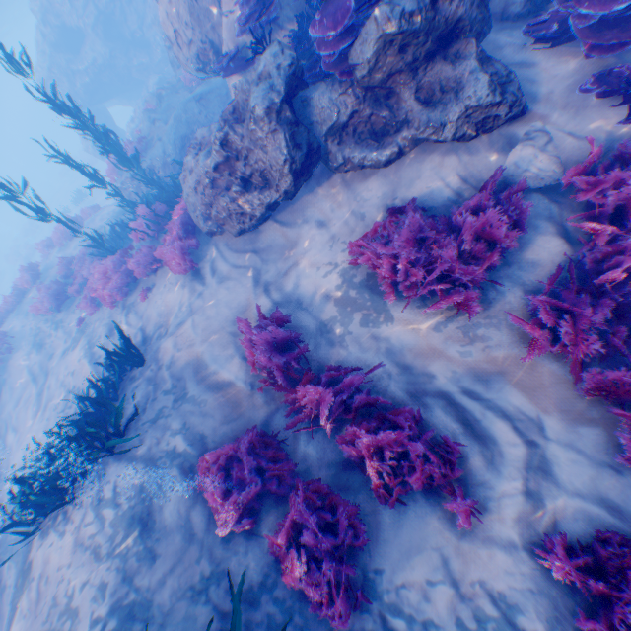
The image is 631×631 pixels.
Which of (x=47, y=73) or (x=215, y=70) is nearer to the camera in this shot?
(x=215, y=70)

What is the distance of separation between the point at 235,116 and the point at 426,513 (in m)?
7.54

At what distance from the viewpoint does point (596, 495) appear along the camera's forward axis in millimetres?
3160

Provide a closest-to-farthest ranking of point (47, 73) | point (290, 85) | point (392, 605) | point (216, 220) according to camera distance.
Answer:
1. point (392, 605)
2. point (290, 85)
3. point (216, 220)
4. point (47, 73)

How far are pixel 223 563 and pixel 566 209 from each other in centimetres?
661

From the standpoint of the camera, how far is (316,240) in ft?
21.2

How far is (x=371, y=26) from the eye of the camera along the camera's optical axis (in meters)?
4.46

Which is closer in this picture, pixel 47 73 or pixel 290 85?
pixel 290 85

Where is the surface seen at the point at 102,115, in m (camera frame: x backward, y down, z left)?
(-23.53, -14.89, 15.92)

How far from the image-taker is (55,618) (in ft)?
13.8

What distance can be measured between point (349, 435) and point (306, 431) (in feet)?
3.03

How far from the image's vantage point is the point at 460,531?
3402mm

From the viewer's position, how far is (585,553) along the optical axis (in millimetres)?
2953

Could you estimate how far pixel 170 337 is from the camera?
7.16 meters

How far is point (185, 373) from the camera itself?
6.15 m

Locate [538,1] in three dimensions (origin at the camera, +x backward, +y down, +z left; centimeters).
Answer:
(-523, -520, -370)

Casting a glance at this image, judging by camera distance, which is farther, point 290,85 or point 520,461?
point 290,85

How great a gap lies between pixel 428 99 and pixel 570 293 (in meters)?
3.68

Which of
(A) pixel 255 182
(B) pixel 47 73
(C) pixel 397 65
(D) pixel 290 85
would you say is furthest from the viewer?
(B) pixel 47 73

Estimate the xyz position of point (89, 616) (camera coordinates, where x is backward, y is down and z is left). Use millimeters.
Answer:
(-4023, 3841, 2886)

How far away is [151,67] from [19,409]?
22363 mm

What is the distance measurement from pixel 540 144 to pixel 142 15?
26.6 meters

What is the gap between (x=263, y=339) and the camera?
5195 mm
